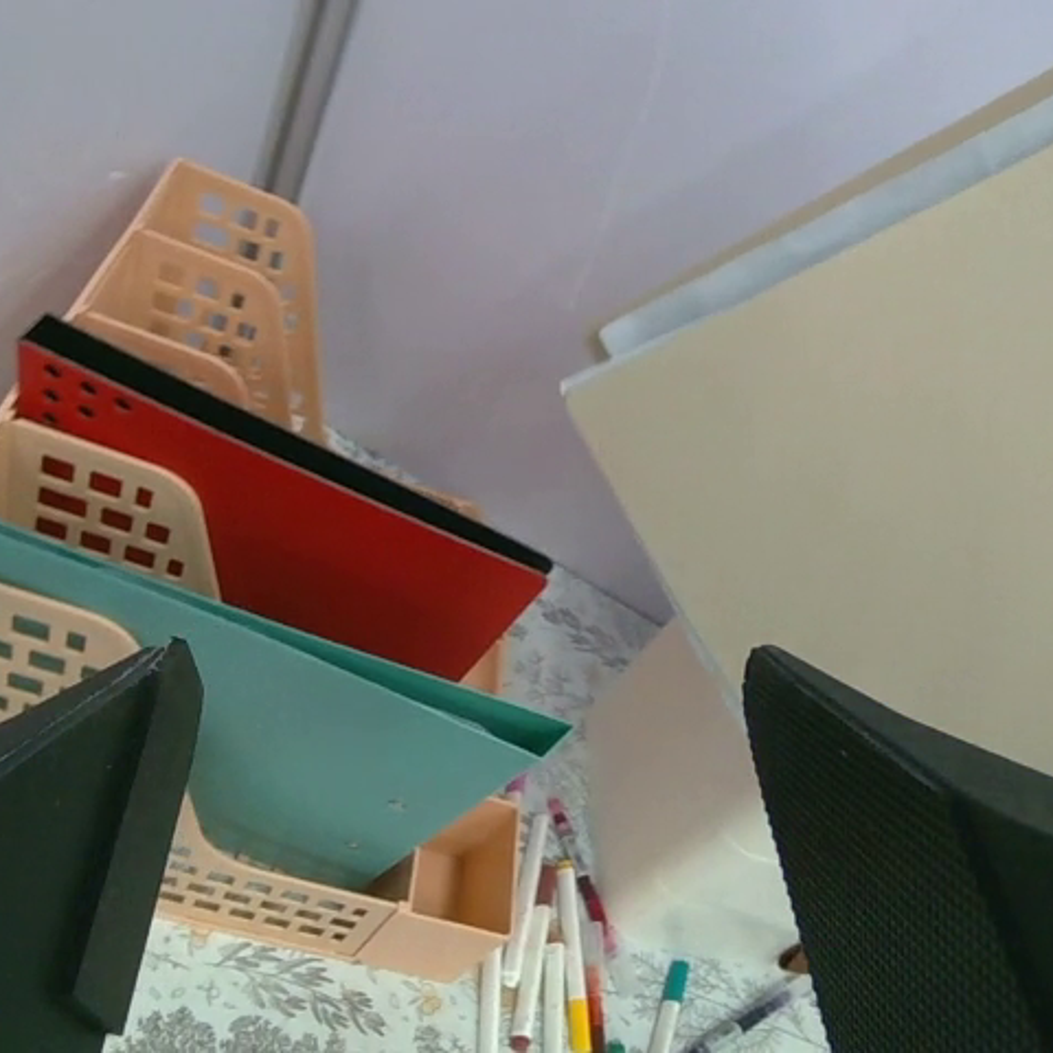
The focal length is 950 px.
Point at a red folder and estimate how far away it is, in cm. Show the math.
Location: (349, 558)
Endpoints: (18, 401), (501, 632)
Apparent span = √((501 - 18)² + (632 - 401)²) = 535 px
True span ≈ 23.2 cm
Depth = focal length × true span / apparent span = 950 × 23.2 / 535 = 41.2 cm
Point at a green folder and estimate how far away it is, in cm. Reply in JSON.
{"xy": [356, 746], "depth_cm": 38.3}
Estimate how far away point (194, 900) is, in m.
0.53
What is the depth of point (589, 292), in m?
0.69
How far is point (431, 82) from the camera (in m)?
0.64
